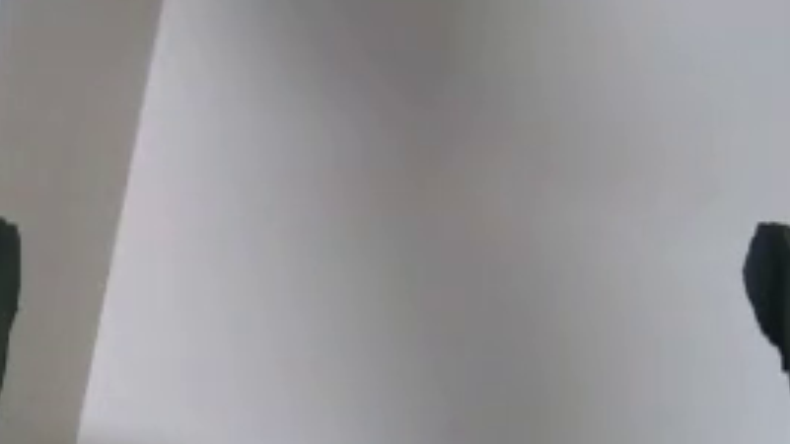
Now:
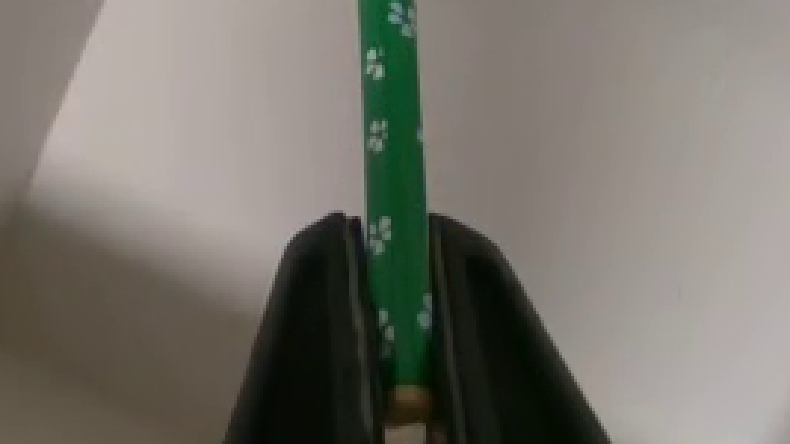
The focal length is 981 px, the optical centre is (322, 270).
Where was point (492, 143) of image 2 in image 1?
[475, 324]
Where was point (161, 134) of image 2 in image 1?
[184, 384]
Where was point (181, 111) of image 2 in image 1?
[198, 359]
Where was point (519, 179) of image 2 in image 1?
[507, 349]
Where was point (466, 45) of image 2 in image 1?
[430, 246]
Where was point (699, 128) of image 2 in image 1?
[650, 269]
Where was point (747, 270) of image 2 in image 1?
[730, 382]
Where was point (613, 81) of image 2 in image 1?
[565, 246]
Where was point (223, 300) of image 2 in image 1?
out of view
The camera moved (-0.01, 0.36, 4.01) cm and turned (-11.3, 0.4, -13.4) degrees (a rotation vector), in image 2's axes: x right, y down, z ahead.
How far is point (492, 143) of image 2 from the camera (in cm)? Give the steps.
In image 1: (475, 324)
Lens distortion: small
With the camera's turn undone = (475, 324) rotated by (11.3, -0.4, 13.4) degrees = (475, 165)
Disparity in y = 165 - 143 = 22 px
Pixels from centre = 165 - 270 = -105 px
Depth = (focal length * move down - pixels from centre * move ahead) / disparity = (981 * 0.36 - (-105) * 4.01) / 22 = (353.16 - (-421.05)) / 22 = 774.21 / 22 = 35.2 cm
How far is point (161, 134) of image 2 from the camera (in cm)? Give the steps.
In image 1: (184, 384)
Lens distortion: small
With the camera's turn undone = (184, 384) rotated by (11.3, -0.4, 13.4) degrees = (177, 156)
Disparity in y = 156 - 134 = 22 px
Pixels from centre = 156 - 270 = -114 px
Depth = (focal length * move down - pixels from centre * move ahead) / disparity = (981 * 0.36 - (-114) * 4.01) / 22 = (353.16 - (-457.14)) / 22 = 810.3 / 22 = 36.8 cm
